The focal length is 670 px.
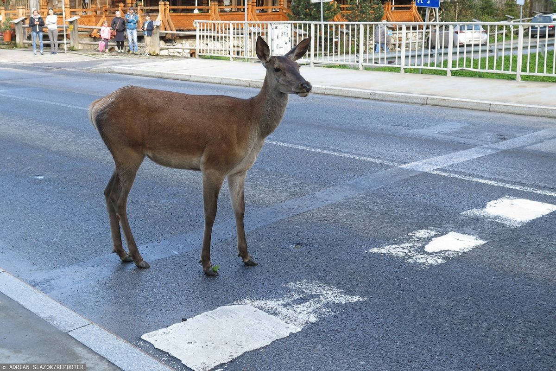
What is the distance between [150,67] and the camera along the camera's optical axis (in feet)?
78.2

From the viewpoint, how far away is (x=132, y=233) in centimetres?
639

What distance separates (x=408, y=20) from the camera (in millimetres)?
43406

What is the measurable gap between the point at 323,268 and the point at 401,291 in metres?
0.73

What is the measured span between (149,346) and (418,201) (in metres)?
3.97

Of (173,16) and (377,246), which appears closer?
(377,246)

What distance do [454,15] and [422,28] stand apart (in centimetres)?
2602

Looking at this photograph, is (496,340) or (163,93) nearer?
(496,340)

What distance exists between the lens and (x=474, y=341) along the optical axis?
426cm

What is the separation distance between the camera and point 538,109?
13.1 meters

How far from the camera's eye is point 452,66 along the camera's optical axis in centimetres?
2209

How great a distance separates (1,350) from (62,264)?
1.63 metres

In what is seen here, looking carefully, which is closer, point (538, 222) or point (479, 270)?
point (479, 270)

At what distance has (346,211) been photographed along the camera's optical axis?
6996mm

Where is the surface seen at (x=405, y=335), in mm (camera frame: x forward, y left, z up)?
(4340, -828, -976)

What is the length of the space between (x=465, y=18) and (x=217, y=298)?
136ft

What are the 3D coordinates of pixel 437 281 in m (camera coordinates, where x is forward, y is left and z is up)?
(5.21, -1.24, -0.75)

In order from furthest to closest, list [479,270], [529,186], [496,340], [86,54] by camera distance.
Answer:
1. [86,54]
2. [529,186]
3. [479,270]
4. [496,340]

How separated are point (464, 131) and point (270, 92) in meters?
6.85

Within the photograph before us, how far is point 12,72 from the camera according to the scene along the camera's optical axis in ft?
77.1

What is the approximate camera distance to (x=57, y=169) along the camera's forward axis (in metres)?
8.98

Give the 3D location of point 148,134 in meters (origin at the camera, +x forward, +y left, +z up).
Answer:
(5.33, 1.04, 0.41)

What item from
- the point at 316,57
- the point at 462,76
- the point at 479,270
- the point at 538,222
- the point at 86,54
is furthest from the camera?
the point at 86,54
